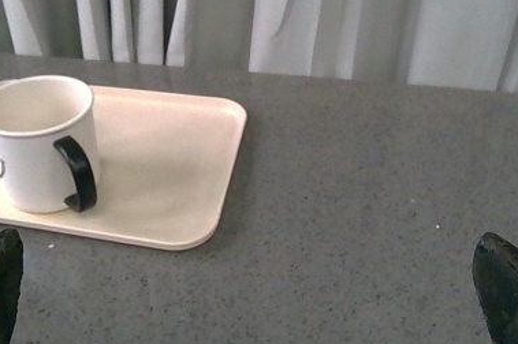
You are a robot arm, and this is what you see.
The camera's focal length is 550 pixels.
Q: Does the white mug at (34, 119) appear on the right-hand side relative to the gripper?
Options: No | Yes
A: No
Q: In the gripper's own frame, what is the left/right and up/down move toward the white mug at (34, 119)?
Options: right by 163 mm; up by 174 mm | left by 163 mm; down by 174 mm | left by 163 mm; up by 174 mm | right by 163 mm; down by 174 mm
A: left by 163 mm; down by 174 mm
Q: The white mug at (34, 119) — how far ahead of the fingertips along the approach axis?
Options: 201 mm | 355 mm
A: 355 mm
